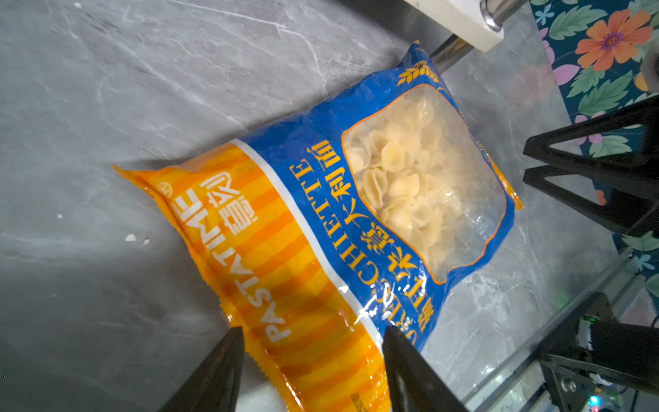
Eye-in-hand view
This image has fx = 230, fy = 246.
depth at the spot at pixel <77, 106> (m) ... 0.123
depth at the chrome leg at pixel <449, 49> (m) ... 0.240
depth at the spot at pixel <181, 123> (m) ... 0.143
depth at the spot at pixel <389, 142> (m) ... 0.159
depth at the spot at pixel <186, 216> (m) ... 0.106
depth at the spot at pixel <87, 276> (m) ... 0.112
